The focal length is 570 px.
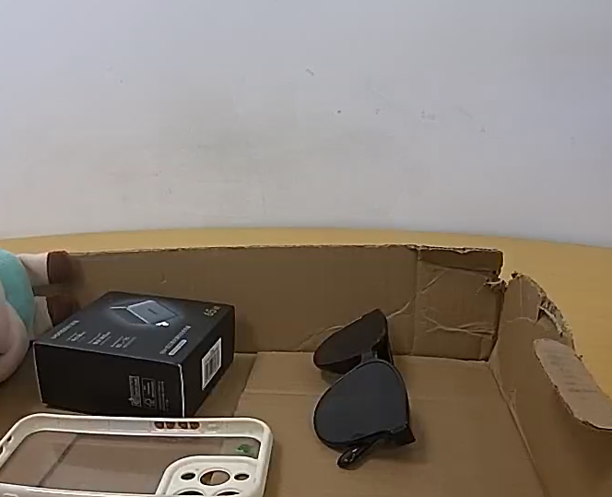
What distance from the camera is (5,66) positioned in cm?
90.1

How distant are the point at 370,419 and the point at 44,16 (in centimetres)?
92.9

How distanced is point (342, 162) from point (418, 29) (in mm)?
258

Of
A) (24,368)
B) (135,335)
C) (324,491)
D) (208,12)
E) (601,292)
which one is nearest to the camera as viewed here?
(324,491)

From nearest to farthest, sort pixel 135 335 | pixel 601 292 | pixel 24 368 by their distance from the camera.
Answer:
pixel 135 335 < pixel 24 368 < pixel 601 292

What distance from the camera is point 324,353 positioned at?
37.1cm

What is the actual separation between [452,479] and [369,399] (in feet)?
0.202

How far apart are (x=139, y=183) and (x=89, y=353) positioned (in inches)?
26.64

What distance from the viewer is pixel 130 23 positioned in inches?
34.70

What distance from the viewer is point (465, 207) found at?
0.926 meters

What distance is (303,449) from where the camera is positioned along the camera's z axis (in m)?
0.287

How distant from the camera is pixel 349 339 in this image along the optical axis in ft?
1.211

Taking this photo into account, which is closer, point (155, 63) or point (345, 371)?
point (345, 371)

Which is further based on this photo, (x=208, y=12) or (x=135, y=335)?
(x=208, y=12)

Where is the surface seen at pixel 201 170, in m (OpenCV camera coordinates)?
(-0.171, -0.134, 0.933)

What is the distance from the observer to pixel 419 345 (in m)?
0.406

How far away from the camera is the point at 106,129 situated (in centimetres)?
92.3

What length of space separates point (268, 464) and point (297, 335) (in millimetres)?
147

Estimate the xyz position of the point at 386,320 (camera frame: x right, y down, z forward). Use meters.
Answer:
(0.053, 0.046, 0.367)

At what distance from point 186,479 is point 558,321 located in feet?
0.697

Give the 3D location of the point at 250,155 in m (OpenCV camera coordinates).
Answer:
(-0.089, -0.155, 0.924)

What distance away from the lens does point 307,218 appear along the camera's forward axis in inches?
37.13

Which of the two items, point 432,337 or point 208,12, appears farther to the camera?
point 208,12
